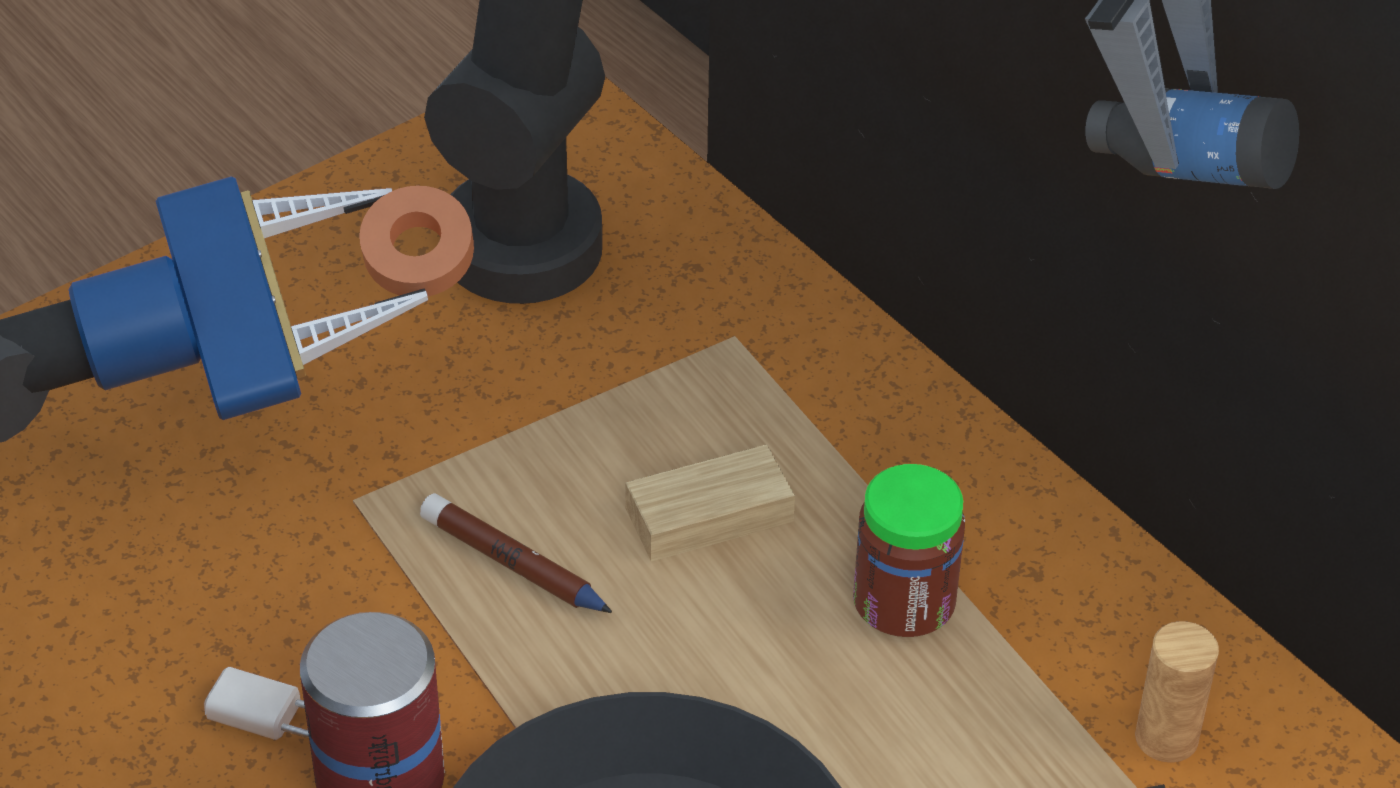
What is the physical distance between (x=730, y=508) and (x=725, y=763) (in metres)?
0.188

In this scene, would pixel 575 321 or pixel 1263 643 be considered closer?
pixel 1263 643

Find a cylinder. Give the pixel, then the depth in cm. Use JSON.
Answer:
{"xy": [1176, 691], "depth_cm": 161.1}

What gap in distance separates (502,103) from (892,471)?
35.0 centimetres

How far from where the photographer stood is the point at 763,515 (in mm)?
1765

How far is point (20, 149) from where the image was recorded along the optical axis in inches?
121.96

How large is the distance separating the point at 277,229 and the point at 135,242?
125.4 cm

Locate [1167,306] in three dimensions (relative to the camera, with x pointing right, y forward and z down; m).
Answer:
(0.313, 1.910, -0.059)

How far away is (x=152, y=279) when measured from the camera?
5.679 ft

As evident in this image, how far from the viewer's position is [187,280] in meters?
1.754

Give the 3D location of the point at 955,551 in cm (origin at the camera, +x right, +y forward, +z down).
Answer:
(15.0, 167.3, 9.2)

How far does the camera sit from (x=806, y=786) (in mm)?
1601

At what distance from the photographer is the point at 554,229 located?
191.2 cm

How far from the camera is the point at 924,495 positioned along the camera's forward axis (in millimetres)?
1669

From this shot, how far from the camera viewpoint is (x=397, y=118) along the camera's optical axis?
10.306 ft

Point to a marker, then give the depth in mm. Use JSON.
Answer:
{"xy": [511, 553], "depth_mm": 1740}

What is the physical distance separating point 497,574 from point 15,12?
1.740 m

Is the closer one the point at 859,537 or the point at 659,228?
the point at 859,537

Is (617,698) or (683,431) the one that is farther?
(683,431)
